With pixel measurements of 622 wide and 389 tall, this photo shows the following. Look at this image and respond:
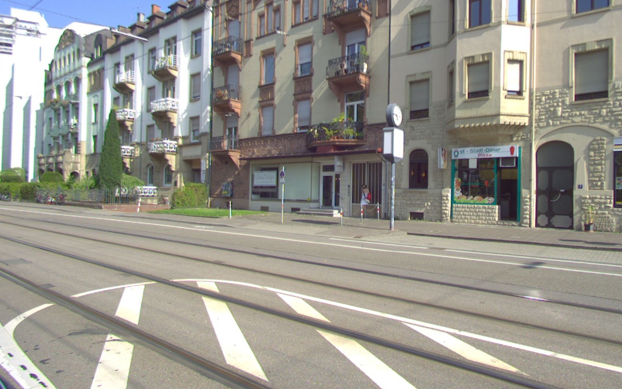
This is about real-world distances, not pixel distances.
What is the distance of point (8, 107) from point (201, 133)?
67.7 metres

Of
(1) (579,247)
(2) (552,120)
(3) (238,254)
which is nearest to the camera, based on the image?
(3) (238,254)

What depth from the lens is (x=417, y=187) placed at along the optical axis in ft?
79.1

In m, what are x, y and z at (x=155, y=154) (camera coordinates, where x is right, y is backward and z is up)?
(-12.98, -36.44, 3.28)

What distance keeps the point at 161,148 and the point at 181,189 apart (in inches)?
254

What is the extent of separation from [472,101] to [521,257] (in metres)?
8.89

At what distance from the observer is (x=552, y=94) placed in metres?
16.8

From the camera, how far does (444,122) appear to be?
2004 centimetres

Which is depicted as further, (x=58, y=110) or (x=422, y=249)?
(x=58, y=110)

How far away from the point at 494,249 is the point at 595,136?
727 centimetres

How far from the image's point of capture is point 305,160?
86.7ft

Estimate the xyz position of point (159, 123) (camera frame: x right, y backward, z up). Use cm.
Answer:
(-1327, -3807, 608)

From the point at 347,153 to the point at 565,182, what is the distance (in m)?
10.7

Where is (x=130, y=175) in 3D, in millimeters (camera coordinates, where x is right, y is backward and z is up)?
(-17310, -41958, 1804)

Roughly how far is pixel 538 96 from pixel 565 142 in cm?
215

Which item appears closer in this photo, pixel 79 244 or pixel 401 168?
pixel 79 244

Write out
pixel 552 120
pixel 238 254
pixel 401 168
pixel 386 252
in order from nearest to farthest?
1. pixel 238 254
2. pixel 386 252
3. pixel 552 120
4. pixel 401 168

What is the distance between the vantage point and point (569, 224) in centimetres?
1654

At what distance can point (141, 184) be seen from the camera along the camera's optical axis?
36277 millimetres

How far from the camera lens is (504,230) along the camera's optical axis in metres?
16.8

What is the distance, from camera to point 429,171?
24.9 meters

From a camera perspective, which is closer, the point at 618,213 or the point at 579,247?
the point at 579,247

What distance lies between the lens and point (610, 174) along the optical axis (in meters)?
15.4
